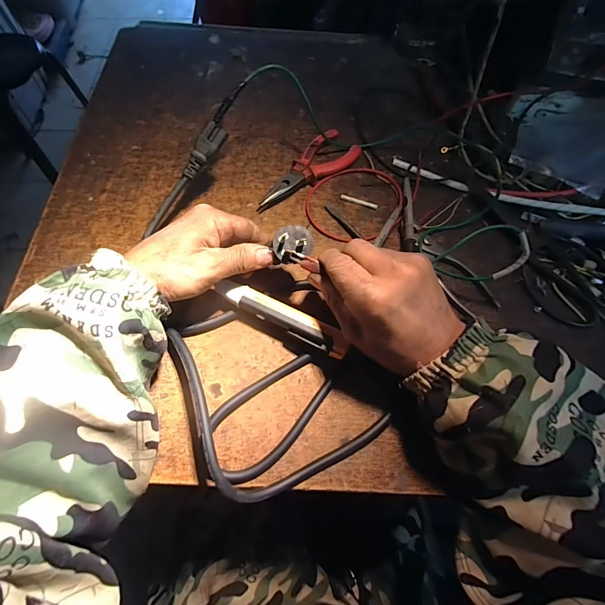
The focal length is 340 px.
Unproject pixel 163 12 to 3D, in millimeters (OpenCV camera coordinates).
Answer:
(-809, -1679, 1866)

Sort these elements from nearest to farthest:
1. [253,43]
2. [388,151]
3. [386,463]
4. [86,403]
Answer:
[86,403] < [386,463] < [388,151] < [253,43]

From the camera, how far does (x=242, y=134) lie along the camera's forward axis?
1.381ft

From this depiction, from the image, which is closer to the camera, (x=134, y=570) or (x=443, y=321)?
(x=443, y=321)

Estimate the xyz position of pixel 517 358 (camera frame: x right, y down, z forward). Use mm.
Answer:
(146, 37, 242)

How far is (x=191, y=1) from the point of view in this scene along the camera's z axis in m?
1.886

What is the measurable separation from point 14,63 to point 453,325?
1.676 m

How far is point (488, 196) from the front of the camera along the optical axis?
0.395 meters

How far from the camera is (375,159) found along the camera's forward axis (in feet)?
1.380

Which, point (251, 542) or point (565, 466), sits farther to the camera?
point (251, 542)

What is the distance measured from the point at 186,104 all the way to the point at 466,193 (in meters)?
0.371

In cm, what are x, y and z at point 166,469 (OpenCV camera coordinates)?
(-11.1, 13.4, 27.7)

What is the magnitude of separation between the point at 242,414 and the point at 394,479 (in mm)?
137

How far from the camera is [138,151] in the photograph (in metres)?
0.395

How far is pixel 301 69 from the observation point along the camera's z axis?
47.3 cm

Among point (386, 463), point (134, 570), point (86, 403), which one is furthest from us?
point (134, 570)

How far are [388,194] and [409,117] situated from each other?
0.127 m

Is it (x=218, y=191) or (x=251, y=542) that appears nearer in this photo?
(x=218, y=191)

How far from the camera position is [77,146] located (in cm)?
39.2

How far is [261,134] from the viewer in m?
0.424

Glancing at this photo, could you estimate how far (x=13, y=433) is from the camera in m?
0.196

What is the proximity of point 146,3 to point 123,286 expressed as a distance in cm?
250.1

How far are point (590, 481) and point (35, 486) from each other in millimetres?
349
